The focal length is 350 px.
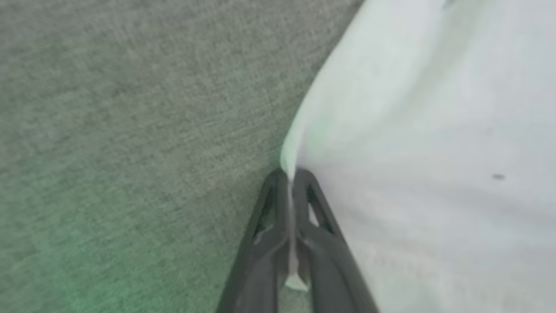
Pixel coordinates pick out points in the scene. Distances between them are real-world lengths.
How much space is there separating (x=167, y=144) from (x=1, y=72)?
4.1 cm

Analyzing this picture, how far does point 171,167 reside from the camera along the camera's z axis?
9.2 centimetres

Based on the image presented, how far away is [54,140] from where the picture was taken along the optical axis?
0.09 m

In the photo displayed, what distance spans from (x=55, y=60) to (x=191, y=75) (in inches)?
1.24

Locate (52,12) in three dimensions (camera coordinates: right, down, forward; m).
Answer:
(-0.052, -0.033, 0.080)

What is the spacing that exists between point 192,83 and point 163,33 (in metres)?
0.01

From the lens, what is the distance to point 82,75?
0.08m

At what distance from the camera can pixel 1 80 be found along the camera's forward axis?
0.08 metres

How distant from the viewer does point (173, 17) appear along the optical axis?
0.273ft

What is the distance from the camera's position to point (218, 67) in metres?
0.09

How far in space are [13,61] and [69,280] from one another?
5.7 centimetres

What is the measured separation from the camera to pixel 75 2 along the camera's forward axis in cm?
8.0

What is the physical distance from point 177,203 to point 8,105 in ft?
0.15

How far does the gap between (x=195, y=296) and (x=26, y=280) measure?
44 millimetres

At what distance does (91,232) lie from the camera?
9.4 cm

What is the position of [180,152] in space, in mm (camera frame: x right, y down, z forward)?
(-25, -1, 91)

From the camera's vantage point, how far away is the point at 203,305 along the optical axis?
4.06 inches

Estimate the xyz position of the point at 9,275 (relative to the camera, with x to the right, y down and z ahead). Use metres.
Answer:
(-0.069, 0.031, 0.095)
